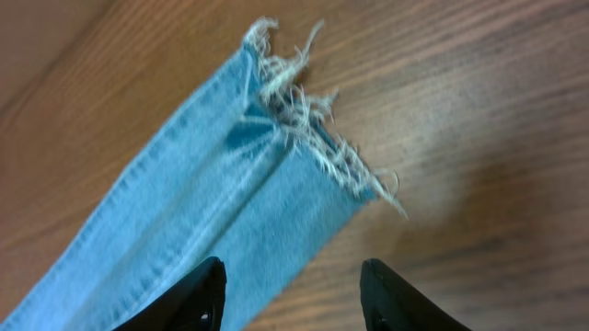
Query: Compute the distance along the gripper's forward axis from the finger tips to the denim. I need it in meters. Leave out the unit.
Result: 0.095
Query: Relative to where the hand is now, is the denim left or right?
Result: left
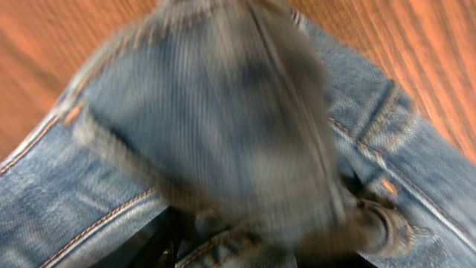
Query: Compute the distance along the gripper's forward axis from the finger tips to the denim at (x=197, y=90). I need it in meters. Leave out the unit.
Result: 0.025
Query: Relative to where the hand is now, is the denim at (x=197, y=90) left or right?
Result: left
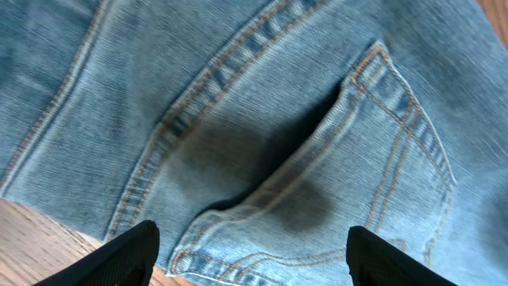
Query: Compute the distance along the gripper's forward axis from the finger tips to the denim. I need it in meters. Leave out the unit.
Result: 0.022
